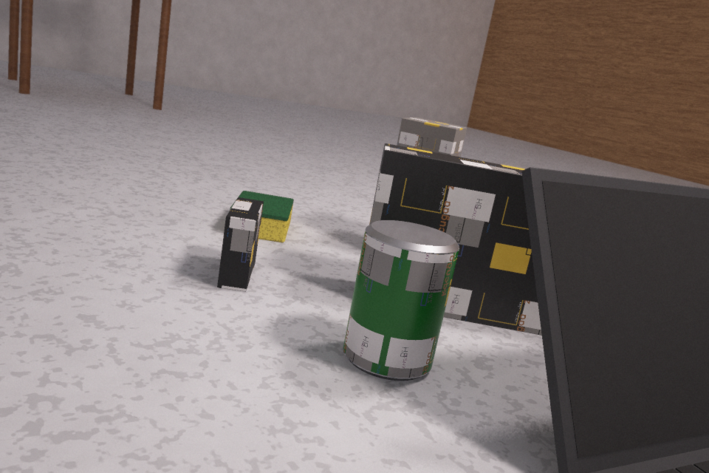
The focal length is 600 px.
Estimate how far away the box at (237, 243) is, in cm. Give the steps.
Physical span ≈ 3.3 cm
Opposite edges: (223, 241), (257, 246)
Span in the image = sqrt((257 - 223)^2 + (246 - 241)^2) = 34 px
Depth = focal length * physical span / span in the image = 600 * 3.3 / 34 = 58.2 cm
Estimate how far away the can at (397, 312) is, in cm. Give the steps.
Physical span ≈ 12.3 cm
Opposite edges: (384, 378), (415, 223)
Span in the image = sqrt((415 - 384)^2 + (378 - 223)^2) = 158 px
Depth = focal length * physical span / span in the image = 600 * 12.3 / 158 = 46.7 cm
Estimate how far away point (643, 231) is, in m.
0.435
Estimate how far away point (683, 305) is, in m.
0.440
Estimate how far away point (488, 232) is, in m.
0.582
